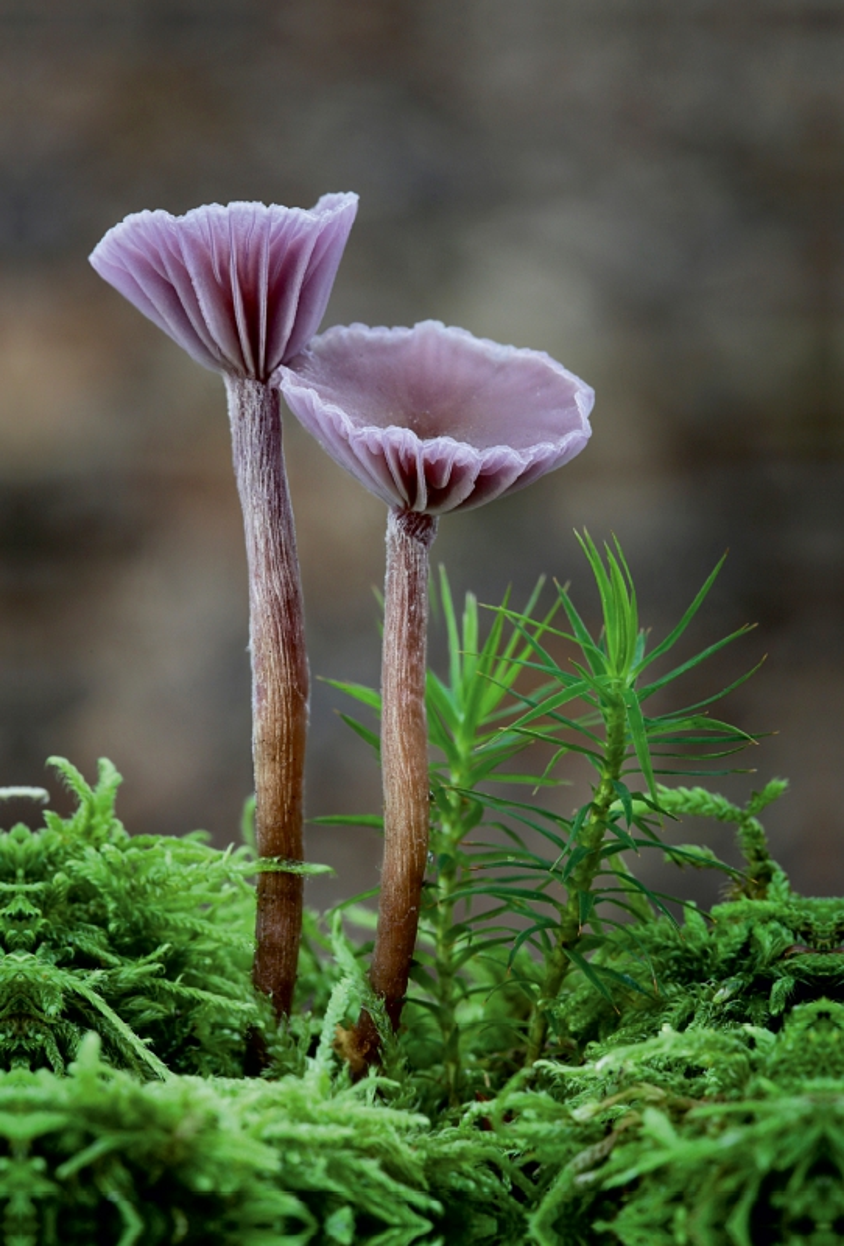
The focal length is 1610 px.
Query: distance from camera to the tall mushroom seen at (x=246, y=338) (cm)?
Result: Measured from the camera, the tall mushroom seen at (x=246, y=338) is 14.1 centimetres away.
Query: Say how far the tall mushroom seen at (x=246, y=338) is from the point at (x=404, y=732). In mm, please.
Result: Between the tall mushroom seen at (x=246, y=338) and the point at (x=404, y=732), the distance is 37 millimetres.
